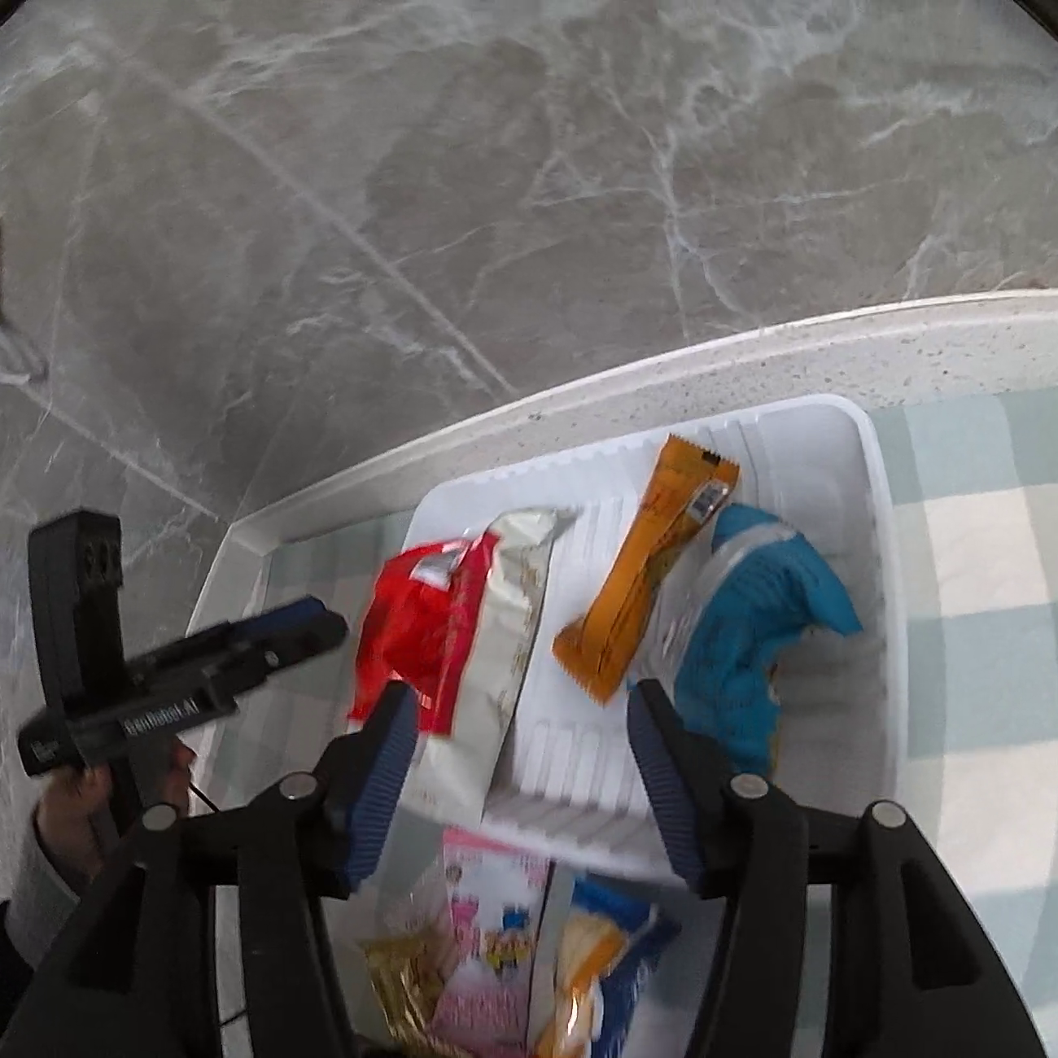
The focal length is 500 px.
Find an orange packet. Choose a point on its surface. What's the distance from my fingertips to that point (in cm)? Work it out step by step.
Where the fingertips would meet: at (526, 705), depth ≈ 12.9 cm
Orange packet: at (642, 578), depth ≈ 20.3 cm
Ahead = object depth − fingertip depth = 20.3 − 12.9 = 7.4 cm
Right of the fingertips ≈ 4.8 cm
Down from the fingertips ≈ -3.2 cm
Total distance = √(ahead² + right² + down²) = √(7.4² + 4.8² + (-3.2)²) = 9.4 cm
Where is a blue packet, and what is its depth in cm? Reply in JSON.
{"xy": [748, 635], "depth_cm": 14.9}
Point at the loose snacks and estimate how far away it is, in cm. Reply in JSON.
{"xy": [512, 937], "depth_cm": 17.0}
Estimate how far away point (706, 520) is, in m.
0.203
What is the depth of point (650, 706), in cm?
10.1
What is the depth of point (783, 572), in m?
0.148
